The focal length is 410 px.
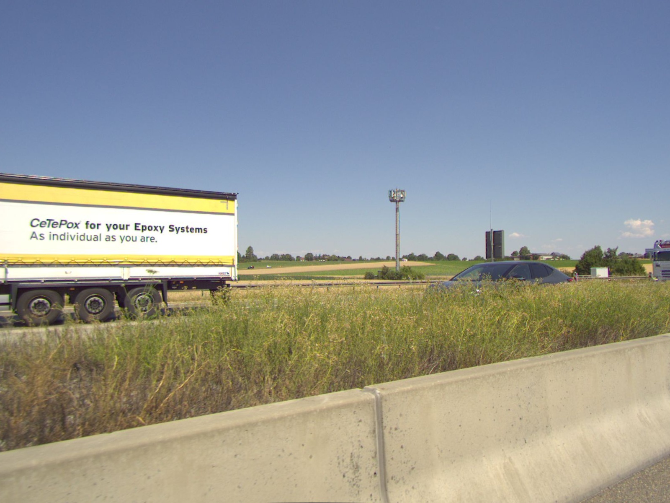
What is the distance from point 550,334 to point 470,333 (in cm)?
116

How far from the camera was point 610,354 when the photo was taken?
337 cm

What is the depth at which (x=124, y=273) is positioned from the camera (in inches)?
474

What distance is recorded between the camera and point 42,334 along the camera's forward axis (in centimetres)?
869

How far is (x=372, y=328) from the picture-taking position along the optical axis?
11.6 ft

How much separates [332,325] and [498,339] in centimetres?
119

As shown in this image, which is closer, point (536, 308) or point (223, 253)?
point (536, 308)

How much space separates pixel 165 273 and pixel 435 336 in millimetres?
11056

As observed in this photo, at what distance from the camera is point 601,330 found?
417cm

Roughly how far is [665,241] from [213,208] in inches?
1543

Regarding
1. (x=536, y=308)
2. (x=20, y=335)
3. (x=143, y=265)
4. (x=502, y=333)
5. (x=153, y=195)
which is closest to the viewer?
(x=502, y=333)

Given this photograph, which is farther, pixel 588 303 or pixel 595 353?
pixel 588 303

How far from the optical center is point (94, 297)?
11767 millimetres

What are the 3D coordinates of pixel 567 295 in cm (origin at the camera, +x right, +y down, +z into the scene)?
(262, 48, 477)

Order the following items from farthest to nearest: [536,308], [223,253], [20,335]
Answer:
[223,253] → [20,335] → [536,308]

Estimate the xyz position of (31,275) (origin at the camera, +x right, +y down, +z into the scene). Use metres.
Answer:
(-8.19, 0.63, 10.80)

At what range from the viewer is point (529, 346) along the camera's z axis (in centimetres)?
307

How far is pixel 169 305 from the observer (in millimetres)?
3635

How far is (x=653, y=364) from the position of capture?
3.74 meters

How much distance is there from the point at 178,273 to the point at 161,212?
1.94m

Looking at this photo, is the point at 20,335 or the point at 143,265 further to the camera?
the point at 20,335

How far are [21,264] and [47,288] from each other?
0.90m

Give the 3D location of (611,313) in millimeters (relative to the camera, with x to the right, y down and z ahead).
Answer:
(3300, 712, 5066)
